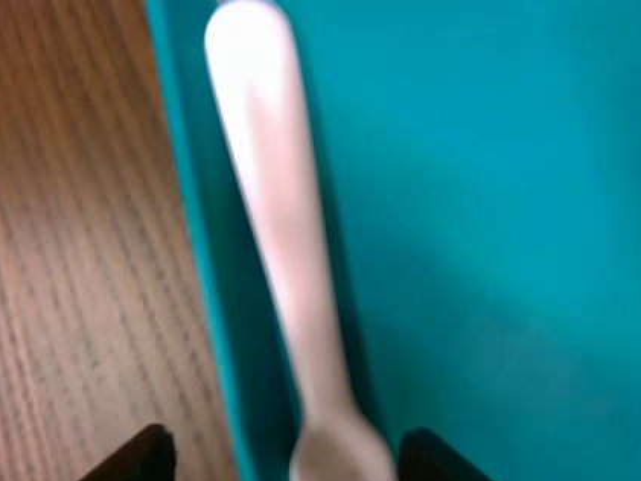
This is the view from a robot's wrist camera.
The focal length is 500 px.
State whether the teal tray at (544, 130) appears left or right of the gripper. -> I'm going with right.
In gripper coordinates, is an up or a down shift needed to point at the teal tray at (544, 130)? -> It's up in the gripper's frame.
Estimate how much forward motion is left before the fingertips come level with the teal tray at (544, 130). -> About 5.3 cm, forward only.
